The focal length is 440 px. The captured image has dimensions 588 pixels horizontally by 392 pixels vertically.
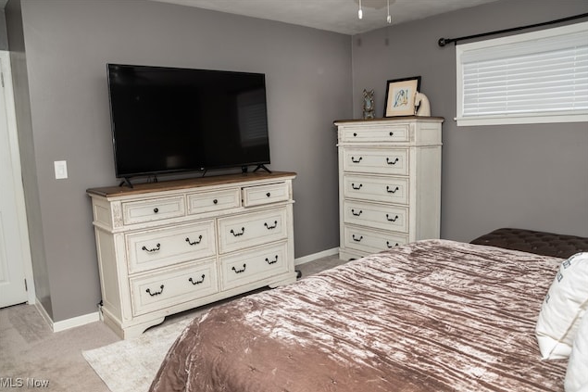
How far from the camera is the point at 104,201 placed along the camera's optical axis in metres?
2.97

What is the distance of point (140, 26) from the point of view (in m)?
3.39

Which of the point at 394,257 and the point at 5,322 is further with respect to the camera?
the point at 5,322

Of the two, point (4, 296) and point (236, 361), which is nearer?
point (236, 361)

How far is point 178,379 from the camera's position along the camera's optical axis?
1.65 meters

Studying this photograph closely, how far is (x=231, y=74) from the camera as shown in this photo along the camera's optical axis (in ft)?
11.9

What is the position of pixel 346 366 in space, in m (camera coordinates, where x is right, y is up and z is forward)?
(0.15, -0.50, 1.29)

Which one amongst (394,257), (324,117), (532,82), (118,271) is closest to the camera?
(394,257)

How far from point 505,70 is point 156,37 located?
290 centimetres

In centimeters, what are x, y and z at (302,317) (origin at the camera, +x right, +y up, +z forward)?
(3, -45, 164)

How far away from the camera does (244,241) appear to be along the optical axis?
3.57m

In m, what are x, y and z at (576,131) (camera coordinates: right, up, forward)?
(2.17, 0.50, 3.39)

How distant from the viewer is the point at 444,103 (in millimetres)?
4166

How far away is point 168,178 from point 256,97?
1.03 m

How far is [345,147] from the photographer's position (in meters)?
4.42

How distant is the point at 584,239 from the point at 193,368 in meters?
2.92

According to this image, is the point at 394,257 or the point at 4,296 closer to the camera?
the point at 394,257

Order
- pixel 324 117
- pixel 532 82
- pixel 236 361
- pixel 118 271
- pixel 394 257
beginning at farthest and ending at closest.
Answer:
pixel 324 117 > pixel 532 82 > pixel 118 271 > pixel 394 257 > pixel 236 361

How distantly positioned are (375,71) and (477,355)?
383 centimetres

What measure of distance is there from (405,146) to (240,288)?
1874 millimetres

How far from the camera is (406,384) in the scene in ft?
3.89

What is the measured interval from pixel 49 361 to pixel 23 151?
63.2 inches

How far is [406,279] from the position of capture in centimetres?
201
